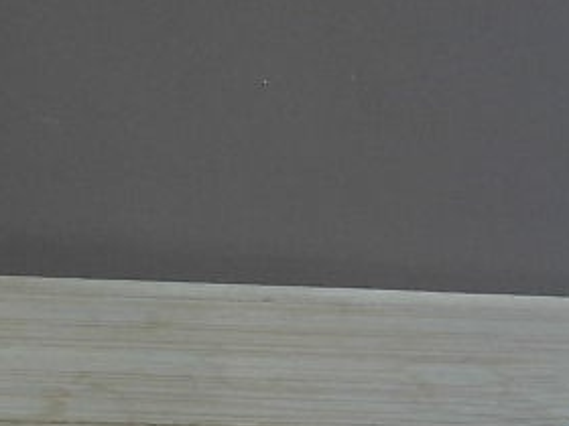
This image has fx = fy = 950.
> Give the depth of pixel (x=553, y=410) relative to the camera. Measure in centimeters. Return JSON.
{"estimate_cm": 25.2}
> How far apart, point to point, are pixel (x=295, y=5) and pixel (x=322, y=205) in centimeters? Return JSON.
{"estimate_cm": 5.8}
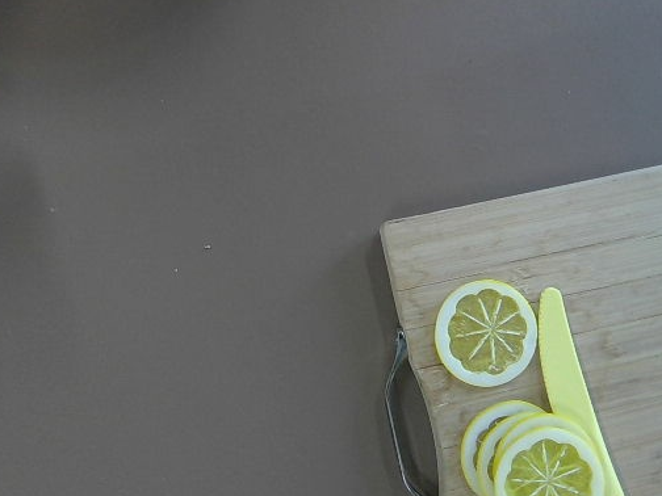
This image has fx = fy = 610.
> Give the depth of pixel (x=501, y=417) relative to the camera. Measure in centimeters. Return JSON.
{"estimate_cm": 32.9}
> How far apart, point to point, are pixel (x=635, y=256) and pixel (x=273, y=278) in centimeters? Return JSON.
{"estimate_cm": 21.0}
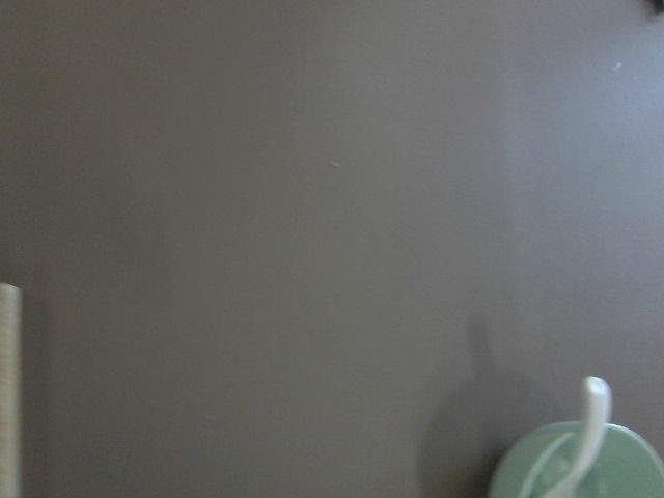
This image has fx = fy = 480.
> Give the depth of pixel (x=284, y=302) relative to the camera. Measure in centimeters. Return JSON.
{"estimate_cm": 28.7}
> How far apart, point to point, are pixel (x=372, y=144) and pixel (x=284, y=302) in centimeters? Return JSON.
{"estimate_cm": 11.8}
